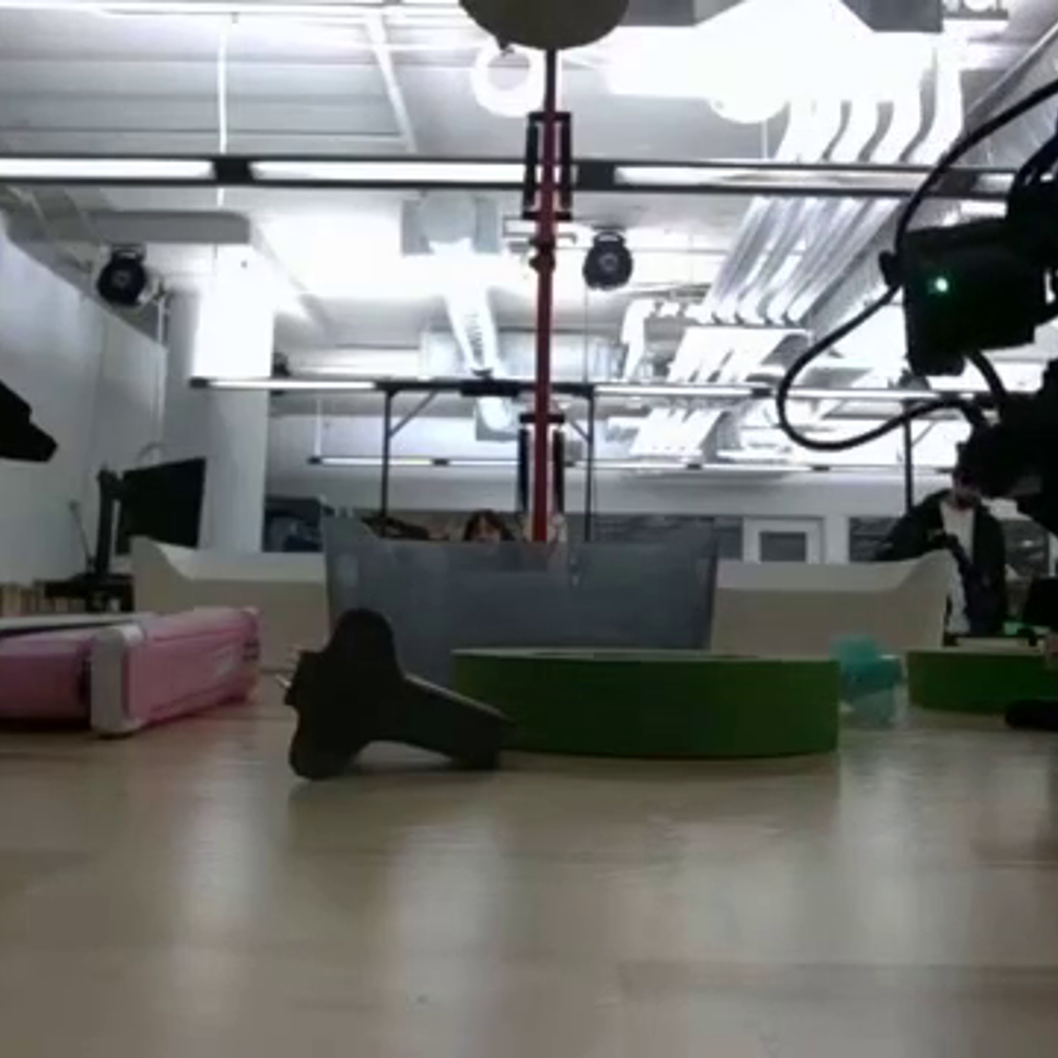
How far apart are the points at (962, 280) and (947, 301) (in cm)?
1.2
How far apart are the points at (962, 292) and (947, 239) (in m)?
0.041
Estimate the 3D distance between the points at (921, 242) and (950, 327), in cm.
5.5
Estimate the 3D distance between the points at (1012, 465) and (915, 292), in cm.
12.0
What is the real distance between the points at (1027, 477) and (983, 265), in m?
0.129
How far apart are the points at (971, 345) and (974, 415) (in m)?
0.036
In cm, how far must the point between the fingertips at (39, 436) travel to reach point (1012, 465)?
41.9
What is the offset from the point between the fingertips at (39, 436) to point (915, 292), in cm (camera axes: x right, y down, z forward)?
40.5, -8.0, 7.5
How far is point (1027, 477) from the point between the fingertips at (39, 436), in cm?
42.2
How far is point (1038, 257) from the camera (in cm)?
47.5
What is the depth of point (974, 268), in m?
0.477
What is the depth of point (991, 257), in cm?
47.5
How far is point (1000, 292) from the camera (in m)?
0.470
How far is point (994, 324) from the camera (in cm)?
47.8
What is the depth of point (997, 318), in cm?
47.5
